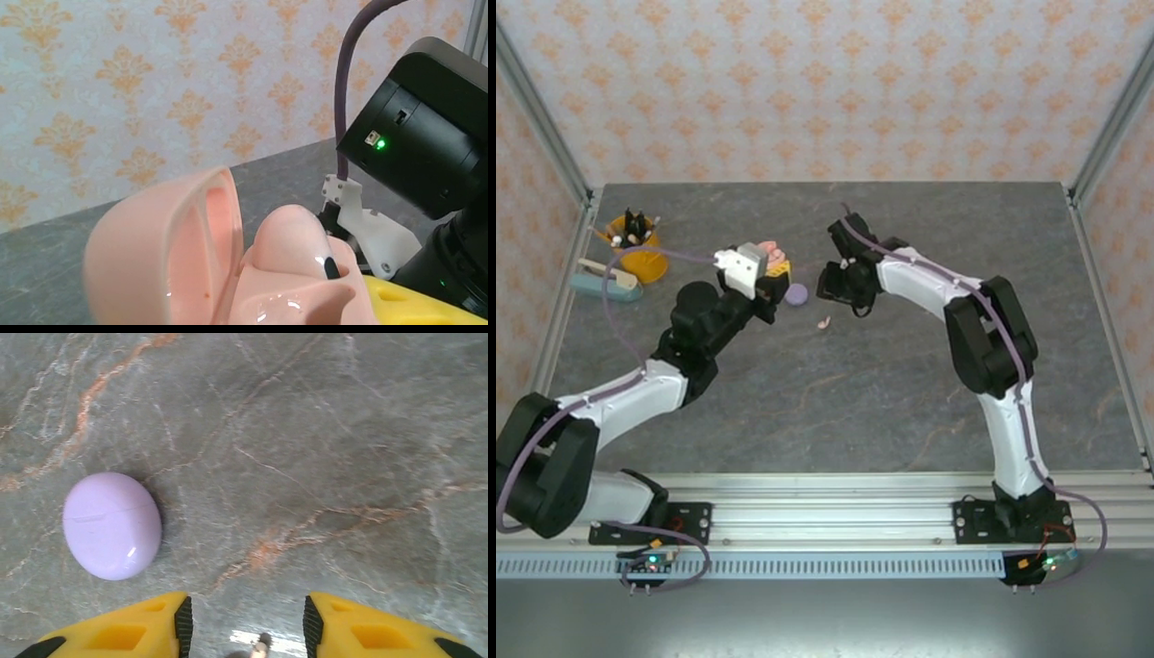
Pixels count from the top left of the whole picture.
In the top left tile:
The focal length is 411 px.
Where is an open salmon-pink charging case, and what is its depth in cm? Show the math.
Location: (283, 311)
Edge pixels: (85, 280), (363, 280)
Span in the image = 363 - 85 = 278 px
Actual span ~ 4.2 cm
Distance from the camera = focal length * actual span / span in the image = 411 * 4.2 / 278 = 6.2 cm
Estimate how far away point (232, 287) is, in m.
0.071
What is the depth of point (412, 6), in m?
0.667
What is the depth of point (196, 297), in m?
0.064
